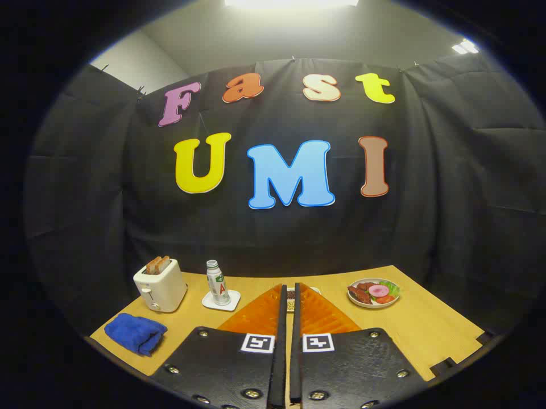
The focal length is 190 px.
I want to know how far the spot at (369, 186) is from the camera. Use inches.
30.0 inches or so.
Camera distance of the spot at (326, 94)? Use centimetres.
Maybe 77.9 centimetres.
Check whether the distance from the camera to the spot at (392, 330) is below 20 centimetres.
No
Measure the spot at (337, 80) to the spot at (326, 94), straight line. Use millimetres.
Estimated: 160 millimetres.
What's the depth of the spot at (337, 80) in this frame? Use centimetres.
Looks like 77.1 centimetres.
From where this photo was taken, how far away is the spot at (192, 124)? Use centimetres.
About 83.7 centimetres from the camera.
